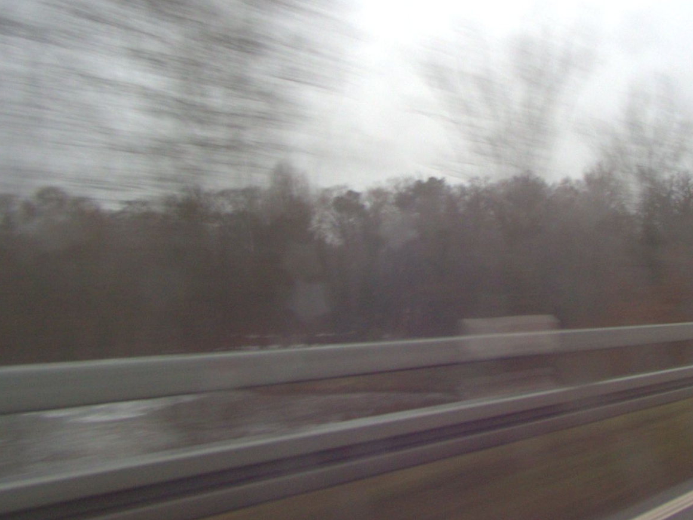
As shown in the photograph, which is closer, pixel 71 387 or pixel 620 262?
pixel 71 387

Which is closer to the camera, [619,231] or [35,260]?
[35,260]

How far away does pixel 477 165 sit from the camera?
12.4 metres

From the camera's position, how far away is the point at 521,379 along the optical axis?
1007 centimetres

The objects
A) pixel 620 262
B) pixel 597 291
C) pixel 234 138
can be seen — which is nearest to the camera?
pixel 234 138

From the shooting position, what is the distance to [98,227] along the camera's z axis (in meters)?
7.33

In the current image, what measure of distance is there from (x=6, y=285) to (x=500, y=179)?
976 centimetres

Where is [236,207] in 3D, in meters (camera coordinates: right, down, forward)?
(-1.48, -0.70, 8.43)

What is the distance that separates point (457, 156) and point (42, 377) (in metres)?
9.50

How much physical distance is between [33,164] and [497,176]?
8.99 metres

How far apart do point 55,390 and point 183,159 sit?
3789 mm

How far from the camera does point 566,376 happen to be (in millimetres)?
10670

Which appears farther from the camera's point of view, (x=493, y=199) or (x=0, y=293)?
(x=493, y=199)

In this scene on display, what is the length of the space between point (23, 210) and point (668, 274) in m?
14.1

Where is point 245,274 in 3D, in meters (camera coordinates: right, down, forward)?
(-1.09, 0.16, 6.75)

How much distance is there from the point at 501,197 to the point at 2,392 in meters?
9.42

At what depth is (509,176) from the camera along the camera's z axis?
12915 millimetres

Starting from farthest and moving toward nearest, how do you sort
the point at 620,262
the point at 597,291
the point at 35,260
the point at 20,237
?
the point at 597,291 → the point at 620,262 → the point at 35,260 → the point at 20,237

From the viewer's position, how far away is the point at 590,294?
13499 millimetres

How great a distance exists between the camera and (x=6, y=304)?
252 inches

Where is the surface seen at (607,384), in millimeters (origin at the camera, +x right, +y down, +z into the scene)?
(5061, 2309, 10909)

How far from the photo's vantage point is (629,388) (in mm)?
13757

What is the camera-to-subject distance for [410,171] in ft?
40.4
